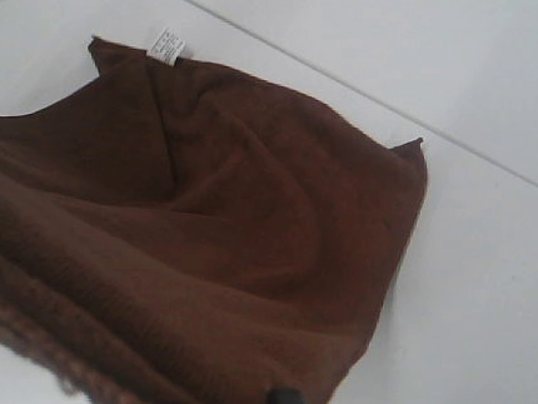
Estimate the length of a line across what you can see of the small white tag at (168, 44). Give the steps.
Actual size ~ 2.8 cm
Endpoints: (159, 60), (175, 35)
Apparent size = sqrt((175 - 159)**2 + (60 - 35)**2) = 30 px
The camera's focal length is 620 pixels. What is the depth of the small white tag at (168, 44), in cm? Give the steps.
Depth = focal length * actual size / apparent size = 620 * 2.8 / 30 = 57.9 cm
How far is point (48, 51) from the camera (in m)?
0.567
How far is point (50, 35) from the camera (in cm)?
57.2
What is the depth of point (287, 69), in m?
0.560
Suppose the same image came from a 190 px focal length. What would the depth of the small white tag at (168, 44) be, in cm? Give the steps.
Depth = focal length * actual size / apparent size = 190 * 2.8 / 30 = 17.7 cm
